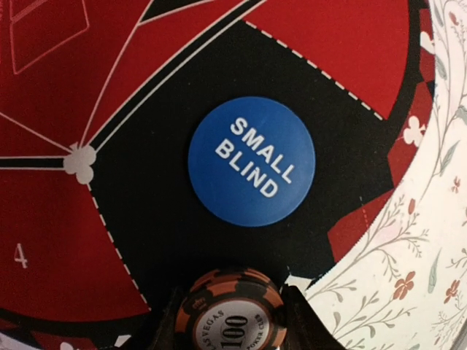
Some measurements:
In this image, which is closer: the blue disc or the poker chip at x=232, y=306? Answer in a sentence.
The poker chip is nearer.
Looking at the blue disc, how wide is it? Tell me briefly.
Around 4.8 centimeters across.
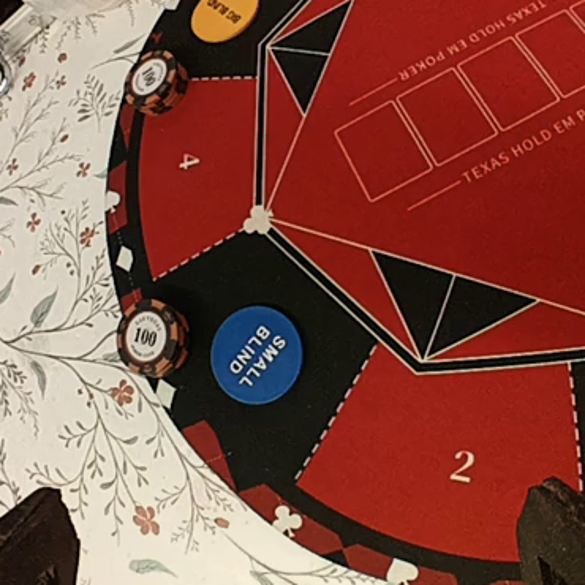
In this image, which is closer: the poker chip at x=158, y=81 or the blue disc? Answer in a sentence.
The blue disc is nearer.
